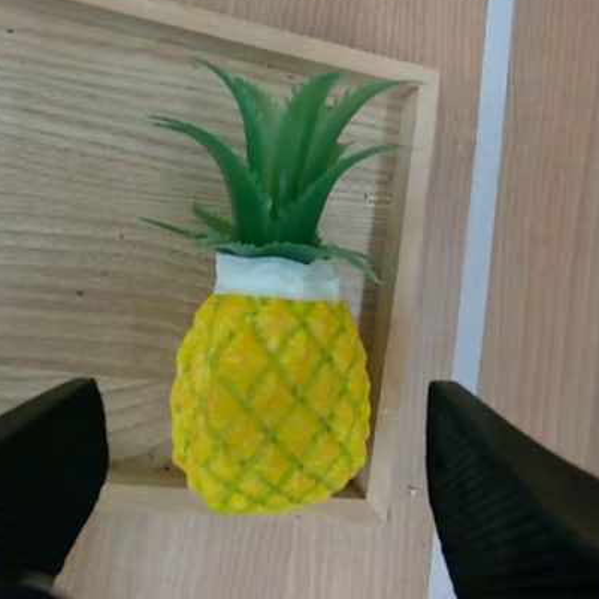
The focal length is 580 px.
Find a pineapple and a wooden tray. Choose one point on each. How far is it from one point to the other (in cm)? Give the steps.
Pineapple: pixel (272, 386), depth ≈ 14.7 cm
Wooden tray: pixel (9, 277), depth ≈ 18.3 cm
Offset across the image ≈ 9.1 cm
Depth offset = 18.3 − 14.7 = 3.6 cm
Total distance = √(offset across the image² + depth offset²) = √(9.1² + 3.6²) = 9.8 cm
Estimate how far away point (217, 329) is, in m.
0.153
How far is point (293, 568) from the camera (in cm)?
21.0
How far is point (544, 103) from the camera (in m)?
0.249
